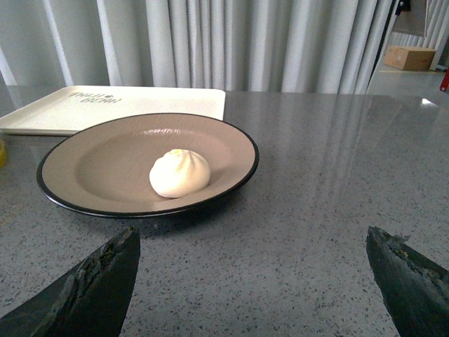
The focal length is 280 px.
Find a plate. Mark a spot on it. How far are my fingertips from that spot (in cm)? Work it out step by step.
Where the fingertips would meet: pixel (246, 234), depth ~ 10.0 cm
Plate: pixel (94, 175), depth ~ 29.9 cm
Forward = object depth - fingertip depth = 29.9 - 10.0 = 19.9 cm
Right of the fingertips ~ -14.8 cm
Down from the fingertips ~ -1.9 cm
Total distance = sqrt(forward**2 + right**2 + down**2) = sqrt(19.9**2 + (-14.8)**2 + (-1.9)**2) = 24.9 cm
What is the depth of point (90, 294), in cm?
6.9
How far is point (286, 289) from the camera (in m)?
0.210
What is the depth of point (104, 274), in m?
0.075
